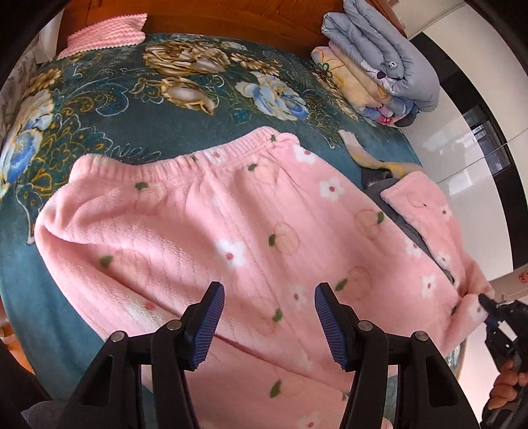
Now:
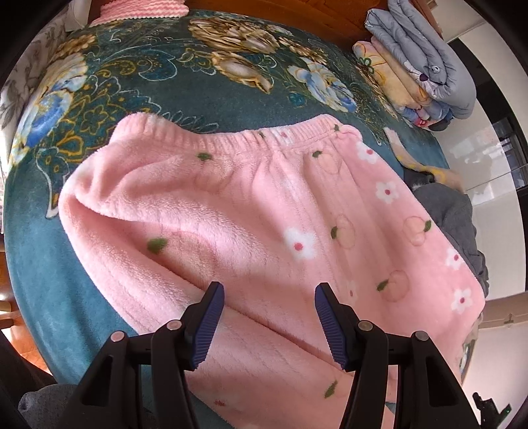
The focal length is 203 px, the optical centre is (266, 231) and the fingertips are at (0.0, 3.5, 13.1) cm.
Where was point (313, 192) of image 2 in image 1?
[245, 204]
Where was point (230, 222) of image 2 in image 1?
[158, 237]
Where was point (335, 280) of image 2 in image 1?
[268, 284]
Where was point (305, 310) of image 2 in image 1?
[240, 313]
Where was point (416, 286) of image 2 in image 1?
[379, 280]
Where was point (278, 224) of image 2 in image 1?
[210, 237]
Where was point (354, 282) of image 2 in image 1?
[300, 285]
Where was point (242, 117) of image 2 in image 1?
[183, 142]
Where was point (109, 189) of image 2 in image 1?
[67, 220]
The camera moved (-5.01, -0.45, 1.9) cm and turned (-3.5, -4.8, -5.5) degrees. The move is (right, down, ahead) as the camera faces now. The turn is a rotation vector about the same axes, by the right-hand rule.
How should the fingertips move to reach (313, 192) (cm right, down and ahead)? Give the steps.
Match in image 1: (245, 204)
Lens distortion: small
With the camera's turn undone = (245, 204) rotated by (3.5, 4.8, 5.5) degrees = (265, 190)
Parallax in x = 265 - 313 = -48 px
Pixels from centre = 265 - 266 = -1 px
Depth = (focal length * move right - pixels from centre * move ahead) / parallax = (203 * (-5.01) - (-1) * 1.9) / (-48) = (-1017.03 - (-1.9)) / (-48) = -1015.13 / (-48) = 21.1 cm
Right of the camera ≈ 5.1 cm
Down from the camera ≈ -4.2 cm
Offset = (right, down, depth) - fingertips = (5.1, -4.2, 21.1) - (0.0, 3.5, 13.1) = (5.1, -7.7, 8.0) cm
Is that point where the fingertips would close? no
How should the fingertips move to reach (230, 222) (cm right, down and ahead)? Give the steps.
Match in image 1: (158, 237)
Lens distortion: too large to triangulate
Depth ≈ 13.6 cm
Right of the camera = (x - centre x) * depth / focal length = (230 - 266) * 13.6 / 203 = -2.4 cm
Down from the camera = (y - centre y) * depth / focal length = (222 - 231) * 13.6 / 203 = -0.6 cm
Offset = (right, down, depth) - fingertips = (-2.4, -0.6, 13.6) - (0.0, 3.5, 13.1) = (-2.4, -4.1, 0.5) cm
Is that point where the fingertips would close? no
